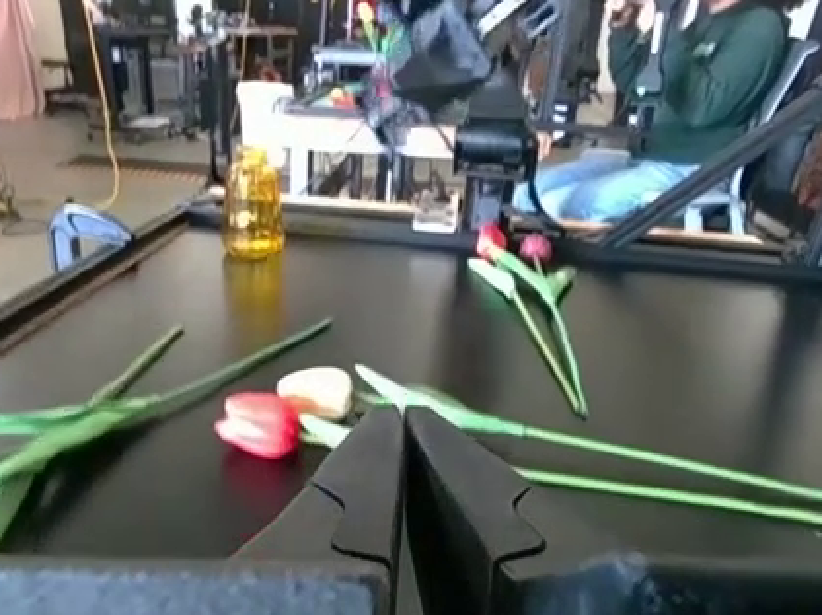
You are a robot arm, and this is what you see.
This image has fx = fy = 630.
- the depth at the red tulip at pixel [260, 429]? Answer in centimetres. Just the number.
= 35.6
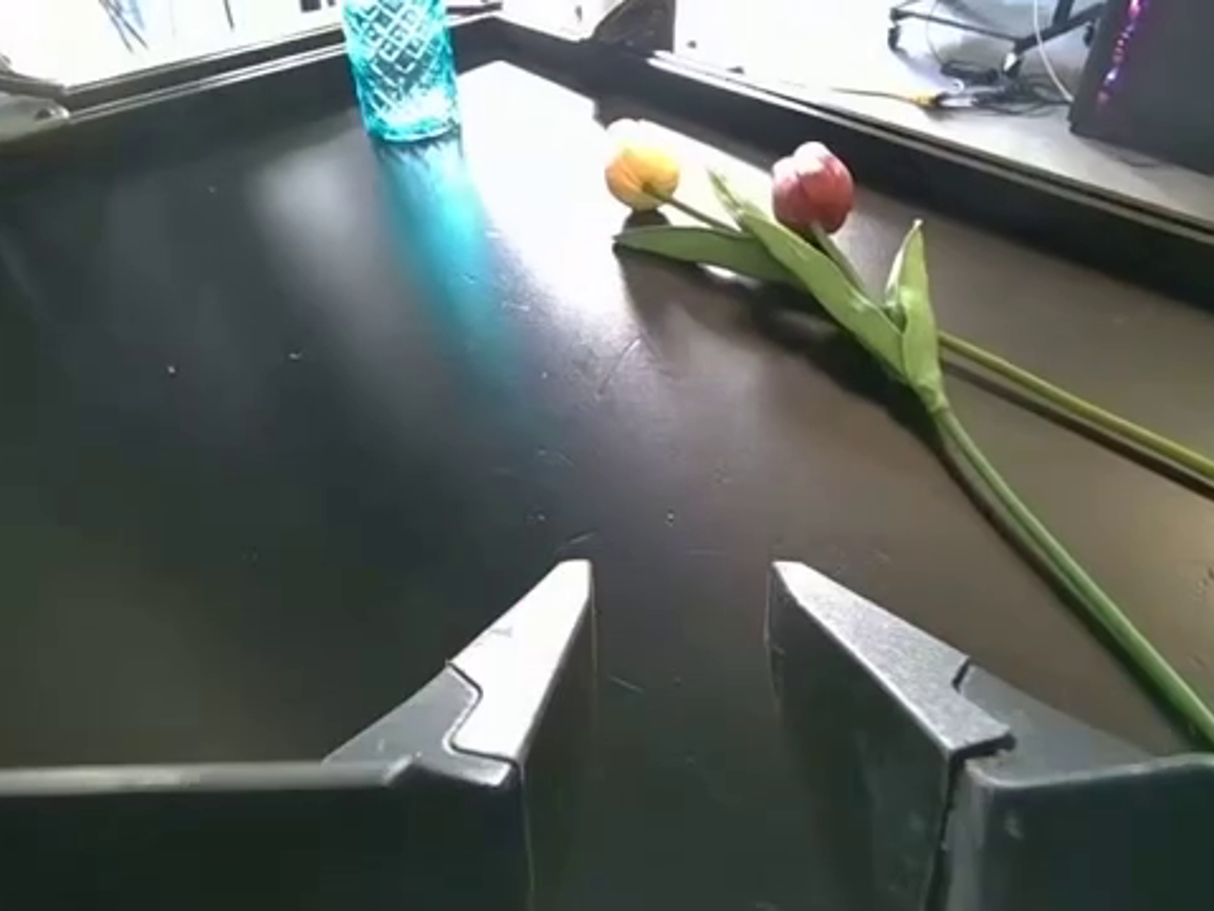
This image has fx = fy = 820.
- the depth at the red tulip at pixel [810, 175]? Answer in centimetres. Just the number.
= 33.7
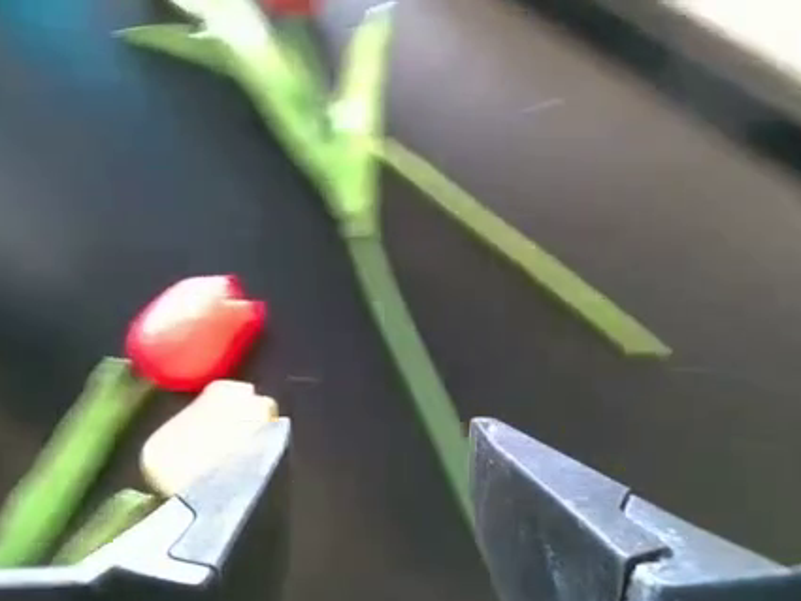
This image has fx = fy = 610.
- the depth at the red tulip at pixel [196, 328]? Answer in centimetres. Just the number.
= 21.8
